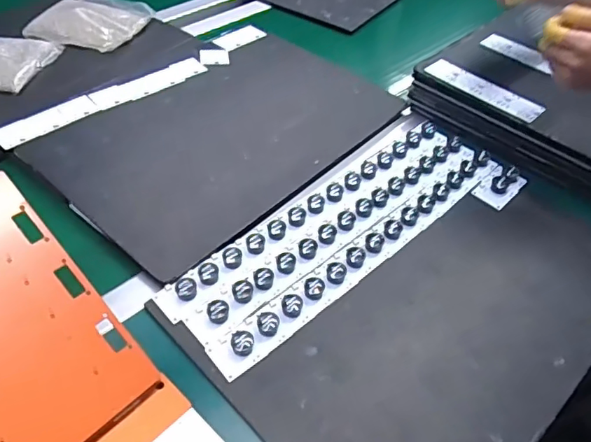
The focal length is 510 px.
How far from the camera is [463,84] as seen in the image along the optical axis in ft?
2.439

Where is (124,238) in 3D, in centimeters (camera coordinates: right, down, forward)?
(-19.9, 2.0, 60.0)

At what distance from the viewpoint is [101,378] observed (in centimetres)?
43.0

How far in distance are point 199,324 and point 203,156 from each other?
10.13 inches

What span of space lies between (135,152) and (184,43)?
0.300 metres

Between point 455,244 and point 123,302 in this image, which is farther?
point 455,244

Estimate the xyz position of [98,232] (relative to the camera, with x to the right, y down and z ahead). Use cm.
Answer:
(-23.0, 1.4, 60.1)

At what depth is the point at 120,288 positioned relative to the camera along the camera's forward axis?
55.6 centimetres

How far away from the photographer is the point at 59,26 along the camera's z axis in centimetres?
88.5

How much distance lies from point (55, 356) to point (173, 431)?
0.116 meters

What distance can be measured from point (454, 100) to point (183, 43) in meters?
0.469

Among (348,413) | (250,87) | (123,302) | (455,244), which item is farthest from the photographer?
(250,87)

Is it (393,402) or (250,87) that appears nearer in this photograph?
(393,402)

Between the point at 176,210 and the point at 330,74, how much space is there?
0.382 metres

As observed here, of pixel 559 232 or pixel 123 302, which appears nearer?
pixel 123 302

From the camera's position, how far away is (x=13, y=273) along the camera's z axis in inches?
16.98

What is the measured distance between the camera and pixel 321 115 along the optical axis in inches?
30.58

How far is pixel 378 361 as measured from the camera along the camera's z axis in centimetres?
50.9

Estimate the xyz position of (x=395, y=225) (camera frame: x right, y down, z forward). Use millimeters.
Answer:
(122, 6, 624)

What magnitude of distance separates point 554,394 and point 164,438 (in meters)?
0.367

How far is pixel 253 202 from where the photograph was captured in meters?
0.642

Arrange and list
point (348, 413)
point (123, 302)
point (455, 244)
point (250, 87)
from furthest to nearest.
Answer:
point (250, 87) > point (455, 244) > point (123, 302) > point (348, 413)

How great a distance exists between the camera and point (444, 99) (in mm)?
756
